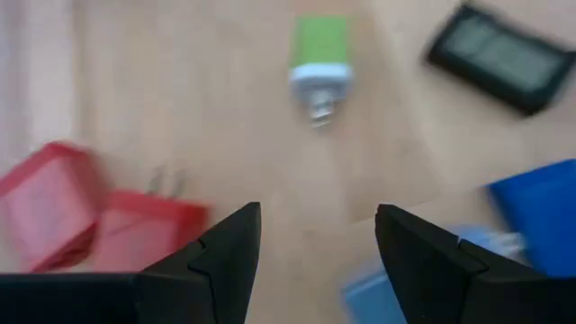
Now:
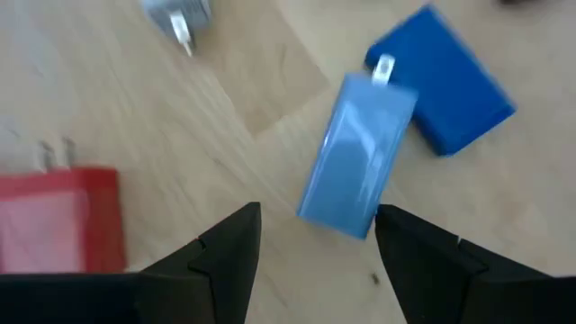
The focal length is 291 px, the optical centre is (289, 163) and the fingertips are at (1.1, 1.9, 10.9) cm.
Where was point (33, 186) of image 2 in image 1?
[139, 206]
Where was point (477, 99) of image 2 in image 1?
out of view
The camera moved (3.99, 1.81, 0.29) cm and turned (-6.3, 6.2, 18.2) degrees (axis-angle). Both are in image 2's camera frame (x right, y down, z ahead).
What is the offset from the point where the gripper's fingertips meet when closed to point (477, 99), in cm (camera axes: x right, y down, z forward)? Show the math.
In image 1: out of view, so can't triangulate
Depth ≈ 12.5 cm
Right of the camera = (x − centre x) × depth ÷ focal length = (477 − 289) × 12.5 ÷ 291 = 8.1 cm
Down from the camera = (y − centre y) × depth ÷ focal length = (99 − 163) × 12.5 ÷ 291 = -2.7 cm
Offset = (right, down, depth) − fingertips = (8.1, -2.7, 12.5) − (1.1, 1.9, 10.9) = (7.0, -4.6, 1.6) cm
Between the fingers? no
